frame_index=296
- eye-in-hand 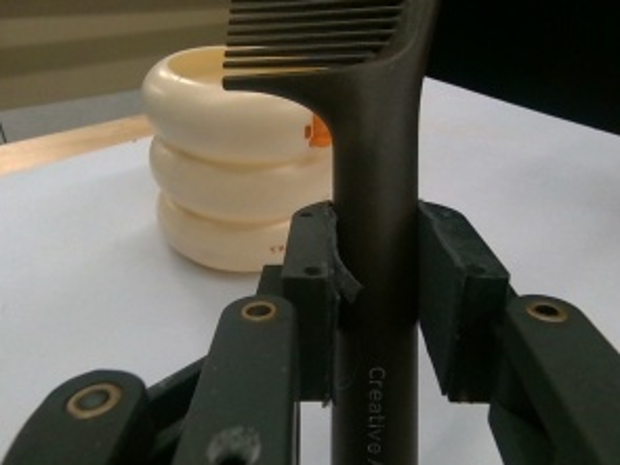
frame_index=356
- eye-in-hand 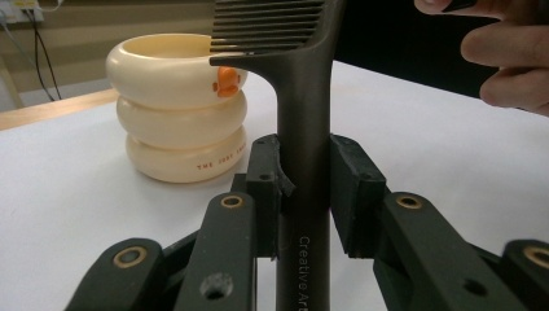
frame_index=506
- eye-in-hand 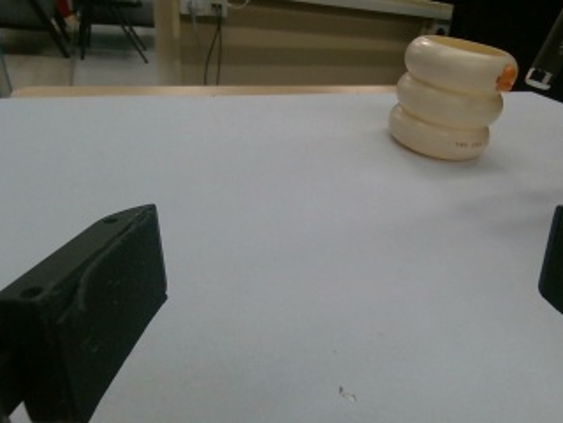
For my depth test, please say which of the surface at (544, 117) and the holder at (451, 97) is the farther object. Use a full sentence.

Checking the surface at (544, 117) against the holder at (451, 97), the farther from the camera turns out to be the surface at (544, 117).

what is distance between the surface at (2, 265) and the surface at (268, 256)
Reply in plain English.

Straight-line distance, the surface at (2, 265) to the surface at (268, 256): 13.0 centimeters.

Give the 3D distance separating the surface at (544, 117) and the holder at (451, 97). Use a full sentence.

The distance of the surface at (544, 117) from the holder at (451, 97) is about 31.0 centimeters.

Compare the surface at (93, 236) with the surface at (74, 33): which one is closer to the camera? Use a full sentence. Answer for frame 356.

For the surface at (93, 236) versus the surface at (74, 33), closer to the camera is the surface at (93, 236).

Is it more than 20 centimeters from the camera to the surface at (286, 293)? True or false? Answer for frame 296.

false

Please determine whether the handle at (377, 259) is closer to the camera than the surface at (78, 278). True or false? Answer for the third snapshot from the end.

true

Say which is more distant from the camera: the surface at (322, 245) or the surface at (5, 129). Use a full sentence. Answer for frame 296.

Measured from the camera, the farther of the surface at (322, 245) and the surface at (5, 129) is the surface at (5, 129).

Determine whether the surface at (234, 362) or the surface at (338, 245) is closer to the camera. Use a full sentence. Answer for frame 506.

The nearer to the camera, of the surface at (234, 362) and the surface at (338, 245), is the surface at (234, 362).

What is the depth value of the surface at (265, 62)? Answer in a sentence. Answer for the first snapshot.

The distance between the camera and the surface at (265, 62) comes out to 9.1 centimeters.

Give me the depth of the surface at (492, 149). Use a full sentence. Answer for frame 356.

Seen from the camera, the surface at (492, 149) lies at a depth of 31.1 centimeters.

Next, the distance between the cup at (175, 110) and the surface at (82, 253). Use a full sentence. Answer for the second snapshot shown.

The cup at (175, 110) and the surface at (82, 253) sit about 10.6 centimeters from each other.

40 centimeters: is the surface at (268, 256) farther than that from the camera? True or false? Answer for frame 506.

false

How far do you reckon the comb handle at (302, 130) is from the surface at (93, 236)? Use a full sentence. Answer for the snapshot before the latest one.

The comb handle at (302, 130) and the surface at (93, 236) are 17.0 centimeters apart.

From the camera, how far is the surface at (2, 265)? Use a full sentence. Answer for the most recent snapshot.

Seen from the camera, the surface at (2, 265) lies at a depth of 19.6 centimeters.

